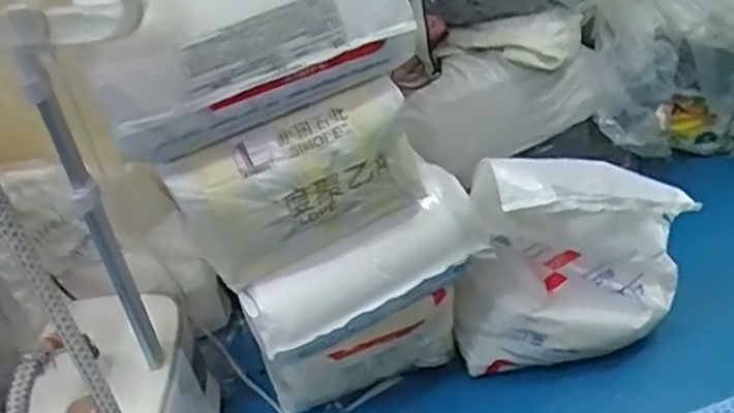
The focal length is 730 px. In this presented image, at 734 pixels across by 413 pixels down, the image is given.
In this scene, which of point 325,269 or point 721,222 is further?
point 721,222

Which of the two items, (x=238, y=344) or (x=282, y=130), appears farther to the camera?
(x=238, y=344)

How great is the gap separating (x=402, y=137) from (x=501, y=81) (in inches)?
9.29

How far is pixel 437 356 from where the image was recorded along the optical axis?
1.237m

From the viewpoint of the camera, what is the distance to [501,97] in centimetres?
115.0

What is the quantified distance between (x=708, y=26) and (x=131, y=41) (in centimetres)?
110.8

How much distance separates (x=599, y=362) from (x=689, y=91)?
655mm

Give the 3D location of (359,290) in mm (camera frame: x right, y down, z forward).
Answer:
(-11, 119, 1028)

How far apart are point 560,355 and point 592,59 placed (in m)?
0.522

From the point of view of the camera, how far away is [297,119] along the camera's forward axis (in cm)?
89.5

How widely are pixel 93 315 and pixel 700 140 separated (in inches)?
51.60

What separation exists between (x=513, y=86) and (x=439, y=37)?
17.9cm

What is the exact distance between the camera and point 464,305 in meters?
1.206

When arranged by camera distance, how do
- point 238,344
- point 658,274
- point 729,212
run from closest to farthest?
point 658,274, point 238,344, point 729,212

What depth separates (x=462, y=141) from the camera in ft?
3.893

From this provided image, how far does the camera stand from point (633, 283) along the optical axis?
4.030ft

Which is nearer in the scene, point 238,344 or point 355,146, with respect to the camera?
point 355,146

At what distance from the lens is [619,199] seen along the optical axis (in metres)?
1.096

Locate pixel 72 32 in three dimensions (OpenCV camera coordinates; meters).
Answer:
(-0.272, -0.161, 0.673)

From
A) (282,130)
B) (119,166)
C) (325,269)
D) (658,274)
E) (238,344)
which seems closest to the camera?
(282,130)

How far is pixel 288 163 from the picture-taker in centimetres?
89.7

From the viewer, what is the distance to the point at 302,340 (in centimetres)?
99.8

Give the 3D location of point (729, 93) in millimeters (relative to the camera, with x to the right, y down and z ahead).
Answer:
(755, -236, 1515)
